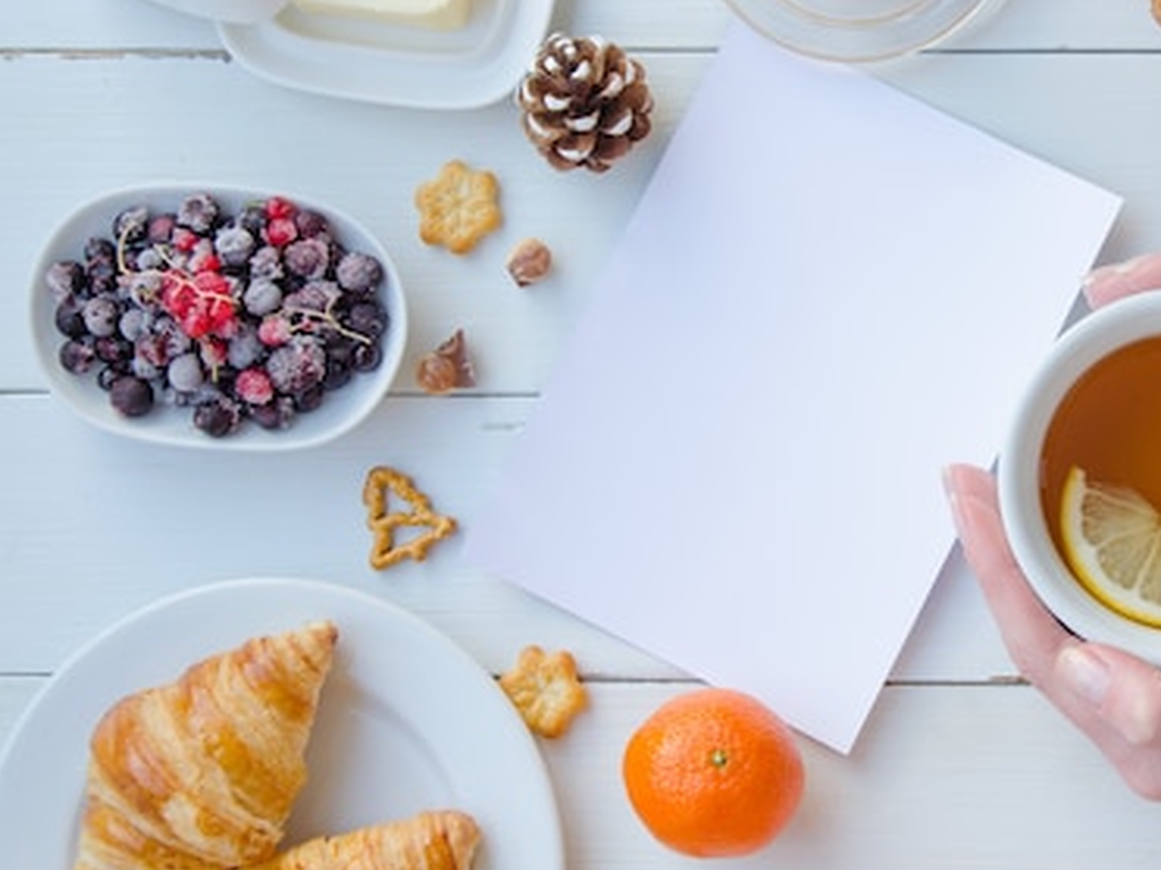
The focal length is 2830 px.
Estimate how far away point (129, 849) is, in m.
0.909
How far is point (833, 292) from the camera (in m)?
0.946
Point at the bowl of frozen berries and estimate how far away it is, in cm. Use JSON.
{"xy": [217, 317], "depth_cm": 91.3}
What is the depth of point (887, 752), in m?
0.939
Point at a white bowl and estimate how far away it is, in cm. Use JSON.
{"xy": [164, 408], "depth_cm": 93.3}
